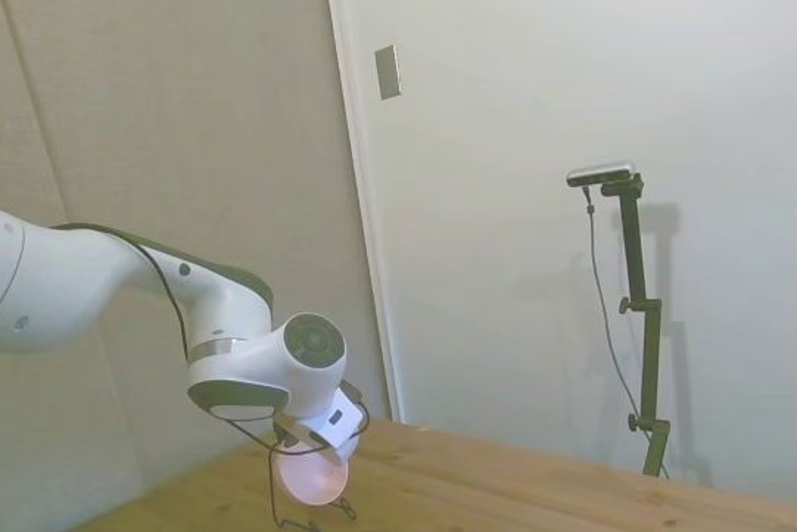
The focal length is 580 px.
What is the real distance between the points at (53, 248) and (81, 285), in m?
0.035
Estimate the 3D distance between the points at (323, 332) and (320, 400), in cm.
9.0
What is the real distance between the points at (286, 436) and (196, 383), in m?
0.267
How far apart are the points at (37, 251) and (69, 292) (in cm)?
3.9
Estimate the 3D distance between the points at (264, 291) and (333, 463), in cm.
26.8
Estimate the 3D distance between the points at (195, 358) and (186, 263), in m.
0.105
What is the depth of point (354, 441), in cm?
79.3
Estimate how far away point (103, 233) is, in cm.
55.0
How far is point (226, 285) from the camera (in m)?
0.669
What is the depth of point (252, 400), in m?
0.635
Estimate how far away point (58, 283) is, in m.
0.467
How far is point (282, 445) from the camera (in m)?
0.910
